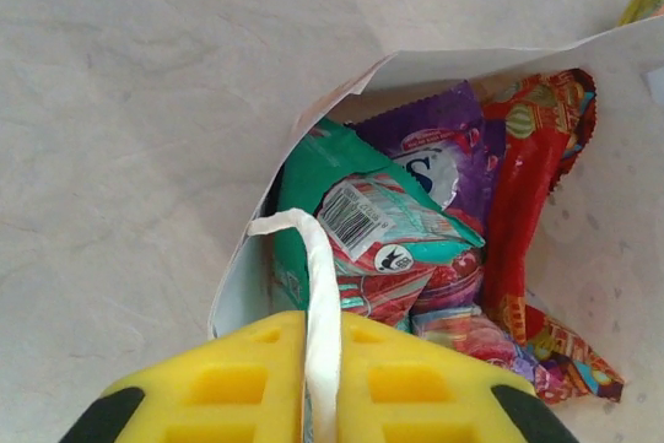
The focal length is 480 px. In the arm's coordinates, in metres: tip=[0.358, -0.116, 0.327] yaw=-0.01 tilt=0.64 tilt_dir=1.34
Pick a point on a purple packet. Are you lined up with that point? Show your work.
Purple packet: at (432, 135)
Going straight down, the gripper lands at: (254, 260)
Error right in the picture ≈ 0.076 m
Error up in the picture ≈ 0.066 m
Picture right, in the arm's axes = (cos(yaw), sin(yaw)) = (cos(-0.01), sin(-0.01)) = (1.000, -0.010)
Picture up, in the arm's axes = (-sin(yaw), cos(yaw)) = (0.010, 1.000)
Move = error right * picture right + error up * picture up = 0.076 * (1.000, -0.010) + 0.066 * (0.010, 1.000) = (0.077, 0.065) m
Goal = tip + move = (0.358, -0.116) + (0.077, 0.065) = (0.435, -0.051) m
Length of the move = sqrt(0.077^2 + 0.065^2) = 0.101 m
Lined up (within 0.02 m)? 0.101 >= 0.02, so no
